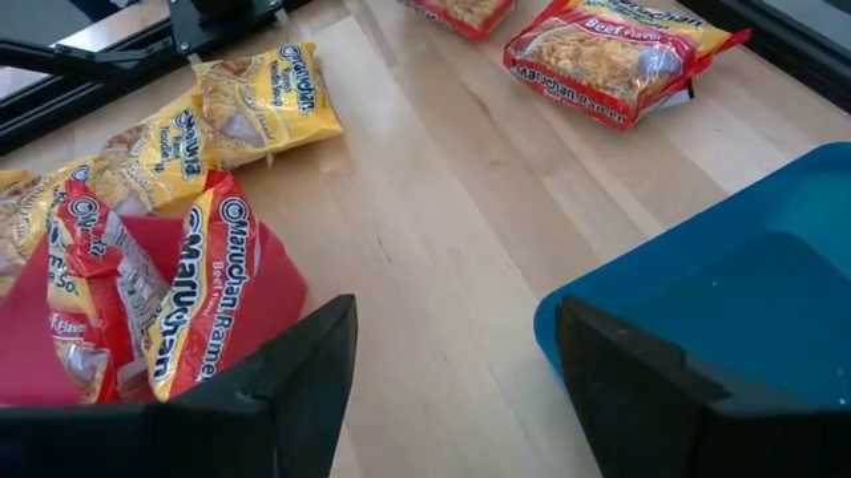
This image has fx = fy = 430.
### The red tray located at x=33, y=379 within 0.7 metres of the fingers' ends?
Yes.

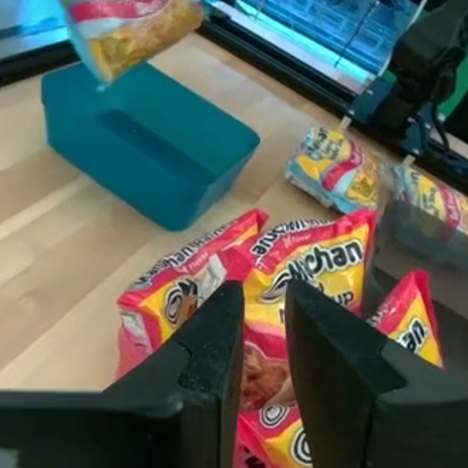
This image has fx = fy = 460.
### The red Maruchan packet located at x=162, y=298 within 0.079 metres of the fingers' ends?
No.

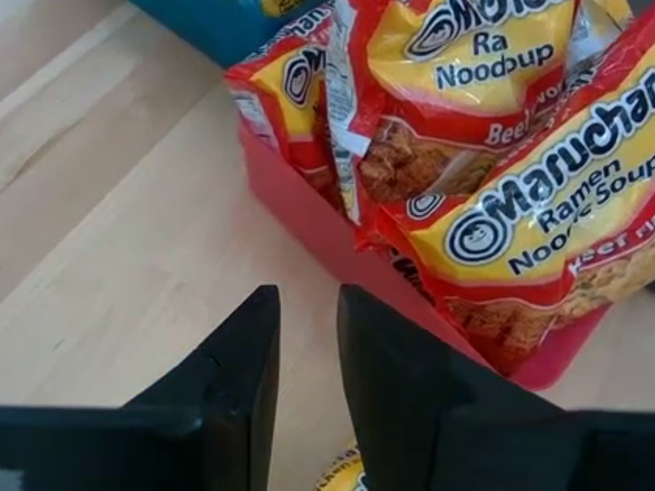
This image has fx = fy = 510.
### The packet located at x=532, y=250 within 0.07 metres of the fingers' ends?
No.

